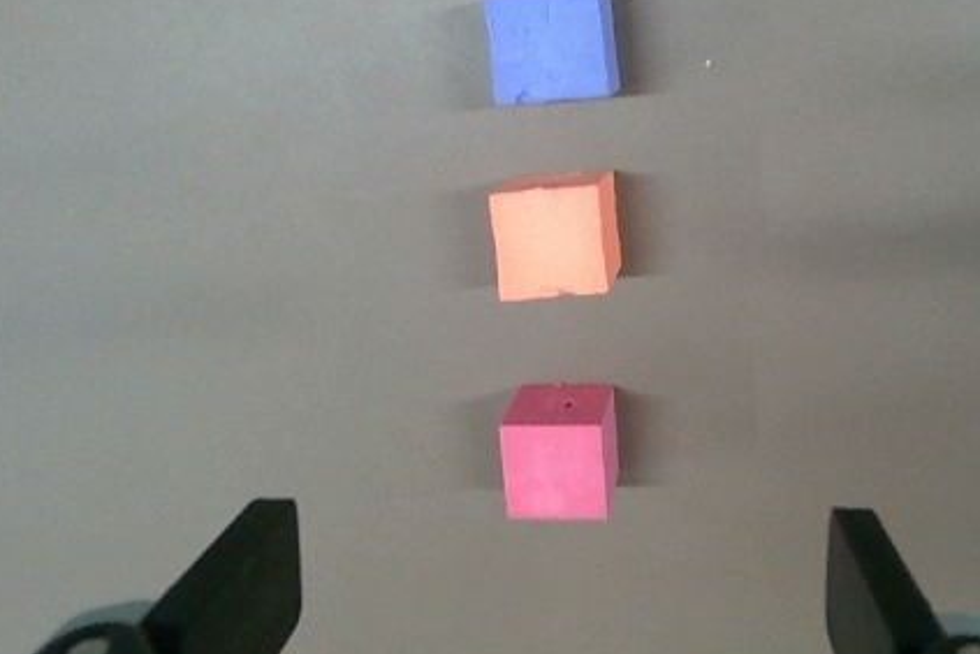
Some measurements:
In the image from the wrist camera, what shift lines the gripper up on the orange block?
left 2.6 cm, up 3.0 cm
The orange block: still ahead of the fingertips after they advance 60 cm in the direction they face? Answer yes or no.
no
